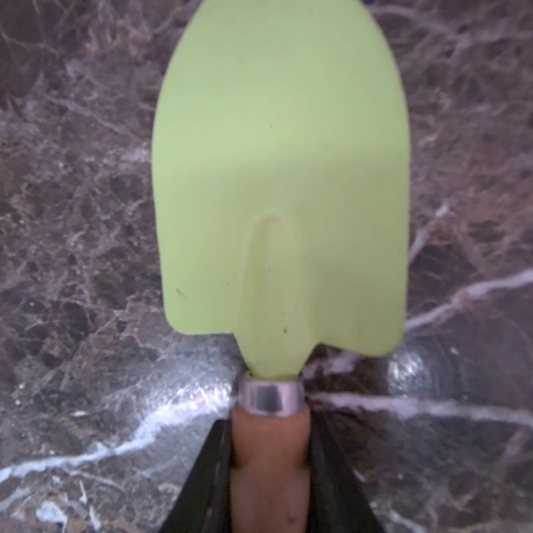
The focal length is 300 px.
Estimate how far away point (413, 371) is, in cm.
9.0
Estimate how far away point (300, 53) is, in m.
0.077
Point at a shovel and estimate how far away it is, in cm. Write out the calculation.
Position in the image: (281, 121)
Edge pixels: (156, 222), (407, 222)
Size in the image = 407 − 156 = 251 px
Real size ≈ 7.2 cm
Distance from the camera = focal length × real size / size in the image = 300 × 7.2 / 251 = 8.6 cm
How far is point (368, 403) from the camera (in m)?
0.094
